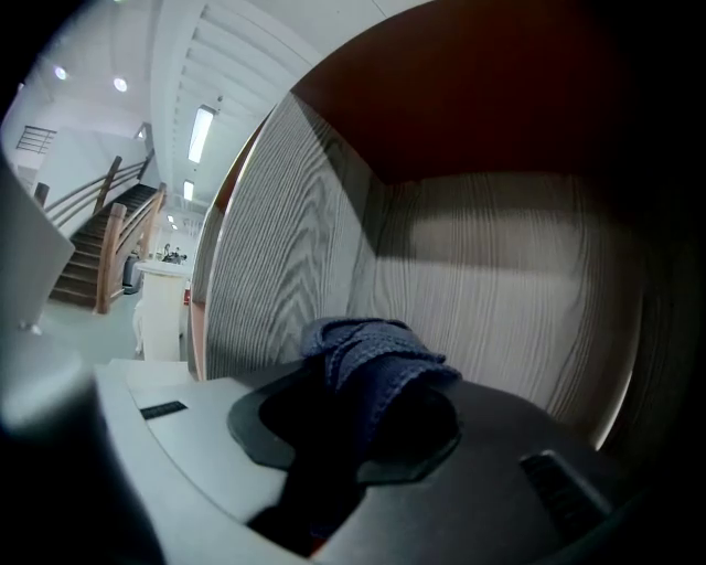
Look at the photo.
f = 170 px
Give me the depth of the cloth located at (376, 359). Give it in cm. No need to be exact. 8
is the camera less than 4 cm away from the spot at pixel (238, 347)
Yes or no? no
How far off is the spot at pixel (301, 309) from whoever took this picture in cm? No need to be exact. 11
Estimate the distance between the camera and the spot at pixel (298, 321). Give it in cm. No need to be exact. 10
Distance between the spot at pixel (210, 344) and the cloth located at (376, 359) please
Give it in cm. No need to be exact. 8
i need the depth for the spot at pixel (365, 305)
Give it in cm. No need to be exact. 16
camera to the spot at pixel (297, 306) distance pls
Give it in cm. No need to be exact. 10
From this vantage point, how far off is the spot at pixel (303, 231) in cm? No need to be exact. 10
